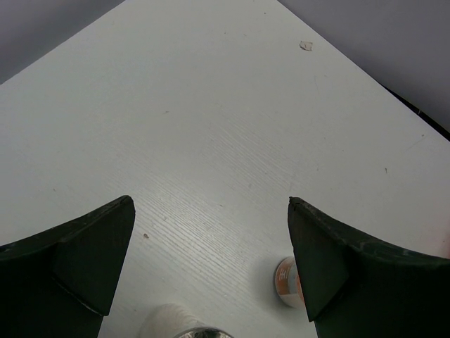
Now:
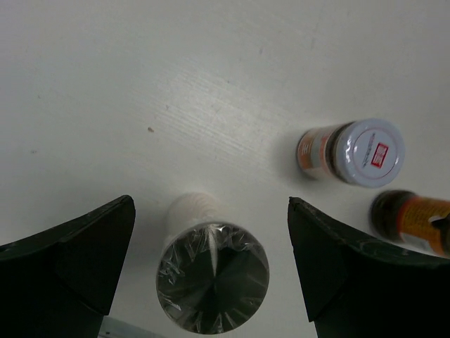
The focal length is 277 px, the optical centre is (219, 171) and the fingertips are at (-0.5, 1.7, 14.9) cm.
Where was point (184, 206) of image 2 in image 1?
[163, 317]
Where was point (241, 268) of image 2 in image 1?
out of view
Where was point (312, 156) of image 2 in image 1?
[289, 282]
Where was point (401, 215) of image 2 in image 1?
out of view
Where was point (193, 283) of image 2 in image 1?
out of view
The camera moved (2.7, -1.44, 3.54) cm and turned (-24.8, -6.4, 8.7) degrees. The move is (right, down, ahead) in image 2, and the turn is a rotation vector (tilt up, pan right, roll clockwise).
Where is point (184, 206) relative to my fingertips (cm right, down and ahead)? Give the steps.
Match in image 1: (163, 317)
Lens distortion: small
With the camera's turn undone = (163, 317) rotated by (24.8, 6.4, -8.7) degrees = (211, 188)
Disparity in x = 211 - 184 = 27 px
Pixels from centre = 211 - 219 = -8 px
Depth = (focal length · move right - pixels from centre · move ahead) / disparity = (277 · 2.7 - (-8) · 3.54) / 27 = (747.9 - (-28.32)) / 27 = 776.22 / 27 = 28.7 cm
Right of the camera = (x - centre x) · depth / focal length = (184 - 219) · 28.7 / 277 = -3.6 cm
Down from the camera = (y - centre y) · depth / focal length = (206 - 171) · 28.7 / 277 = 3.6 cm
From the fingertips = (right, down, depth) - fingertips = (-3.6, 3.6, 28.7) - (-0.5, 1.7, 14.9) = (-3.1, 1.9, 13.8) cm
Between the fingers? no
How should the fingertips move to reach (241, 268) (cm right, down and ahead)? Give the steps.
Match in image 1: out of view, so can't triangulate
Depth ≈ 16.0 cm
Right of the camera = (x - centre x) · depth / focal length = (241 - 219) · 16.0 / 277 = 1.3 cm
Down from the camera = (y - centre y) · depth / focal length = (268 - 171) · 16.0 / 277 = 5.6 cm
From the fingertips = (right, down, depth) - fingertips = (1.3, 5.6, 16.0) - (-0.5, 1.7, 14.9) = (1.8, 3.9, 1.1) cm
Between the fingers? no
